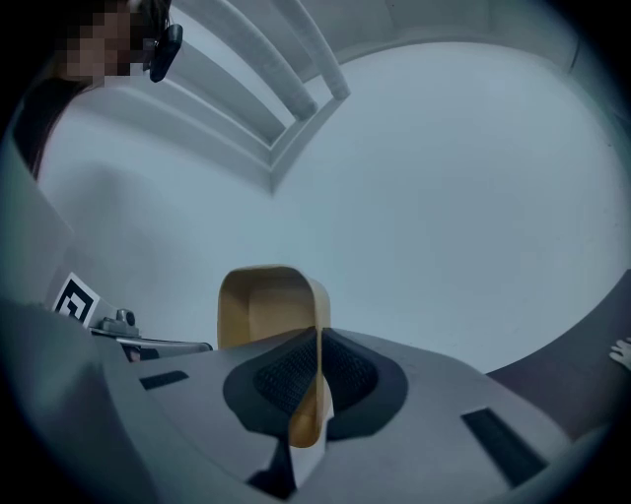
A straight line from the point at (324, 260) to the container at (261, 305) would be 39.6 centimetres long.
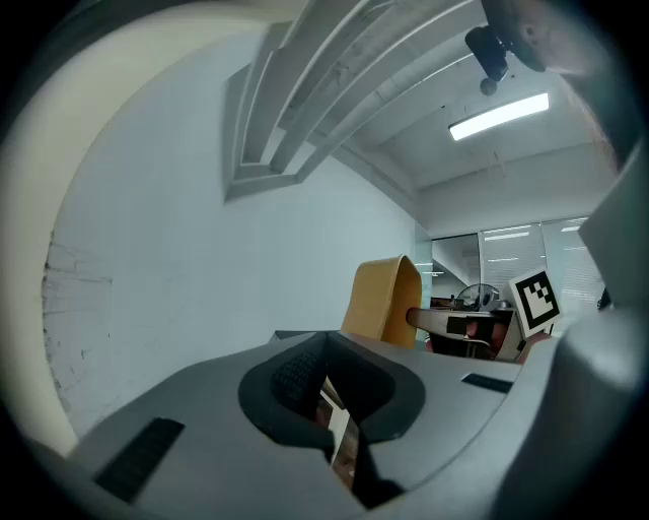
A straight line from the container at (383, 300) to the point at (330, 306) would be 137.2 centimetres long.
